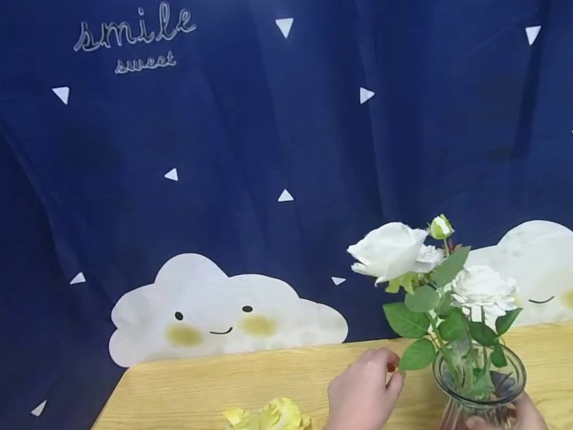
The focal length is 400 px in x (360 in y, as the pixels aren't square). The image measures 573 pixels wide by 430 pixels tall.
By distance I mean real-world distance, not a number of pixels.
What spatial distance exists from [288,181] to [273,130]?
84 millimetres

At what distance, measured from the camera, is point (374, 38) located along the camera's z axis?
0.47 metres

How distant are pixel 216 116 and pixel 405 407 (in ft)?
1.84

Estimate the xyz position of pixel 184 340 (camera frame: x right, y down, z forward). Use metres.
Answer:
(-0.193, 0.271, 0.811)

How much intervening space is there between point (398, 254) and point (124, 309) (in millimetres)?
575

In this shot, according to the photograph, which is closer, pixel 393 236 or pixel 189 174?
pixel 393 236

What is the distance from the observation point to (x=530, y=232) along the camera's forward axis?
23.76 inches

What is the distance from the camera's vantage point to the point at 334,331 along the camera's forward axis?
2.494 ft

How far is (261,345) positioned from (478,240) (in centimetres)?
47.0

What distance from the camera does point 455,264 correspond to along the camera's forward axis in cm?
41.0

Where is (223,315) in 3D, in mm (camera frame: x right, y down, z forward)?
(-113, 208, 766)

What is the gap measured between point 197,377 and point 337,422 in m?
0.47

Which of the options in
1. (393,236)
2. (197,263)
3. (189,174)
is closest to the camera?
(393,236)

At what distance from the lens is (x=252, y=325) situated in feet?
2.53

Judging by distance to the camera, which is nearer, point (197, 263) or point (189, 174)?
point (189, 174)

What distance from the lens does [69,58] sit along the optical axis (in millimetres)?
538

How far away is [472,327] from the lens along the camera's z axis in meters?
0.44

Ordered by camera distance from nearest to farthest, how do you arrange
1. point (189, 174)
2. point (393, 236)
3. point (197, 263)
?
point (393, 236) → point (189, 174) → point (197, 263)

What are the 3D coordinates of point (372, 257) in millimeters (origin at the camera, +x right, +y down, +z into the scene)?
(86, 48, 391)

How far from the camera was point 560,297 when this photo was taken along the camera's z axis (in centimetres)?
65.4

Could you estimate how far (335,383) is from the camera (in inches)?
16.36

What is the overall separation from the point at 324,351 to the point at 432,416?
9.51 inches
